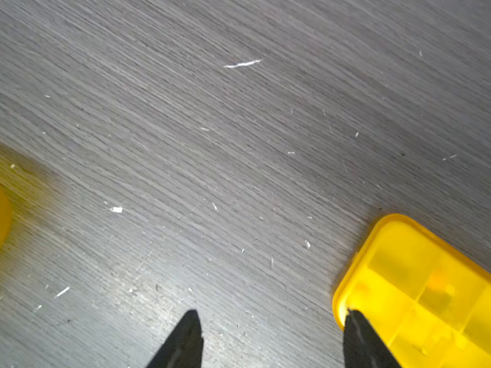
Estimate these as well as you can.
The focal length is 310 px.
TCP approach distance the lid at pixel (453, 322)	4.5 centimetres.
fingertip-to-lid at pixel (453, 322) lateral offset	Right: 9.0 centimetres.
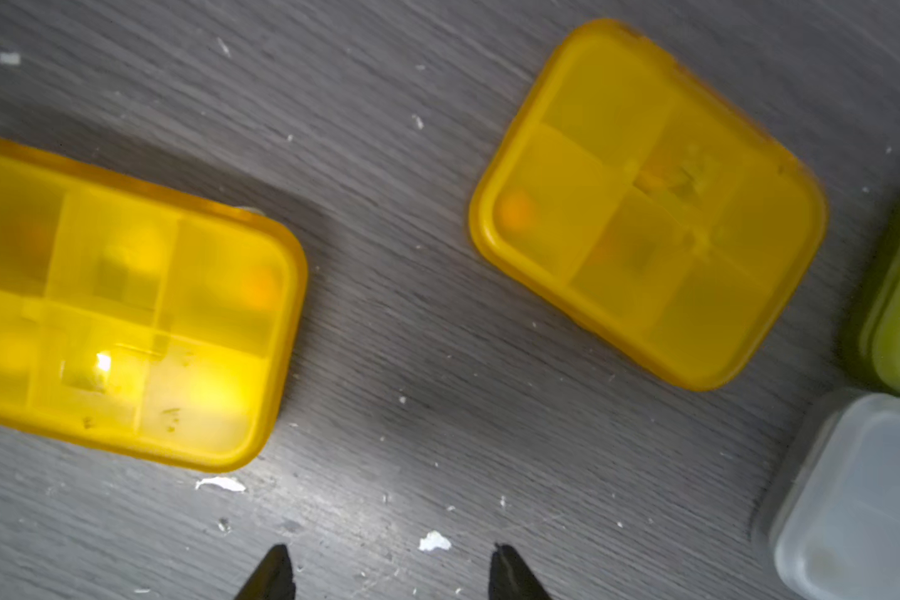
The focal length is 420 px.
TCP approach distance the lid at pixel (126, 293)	3.9 centimetres.
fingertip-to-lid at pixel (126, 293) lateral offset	Left: 7.4 centimetres.
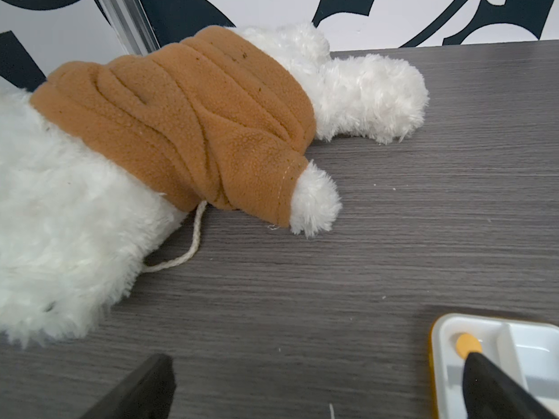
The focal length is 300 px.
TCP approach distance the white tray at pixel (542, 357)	3.1 centimetres.
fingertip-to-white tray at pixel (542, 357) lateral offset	Right: 10.7 centimetres.
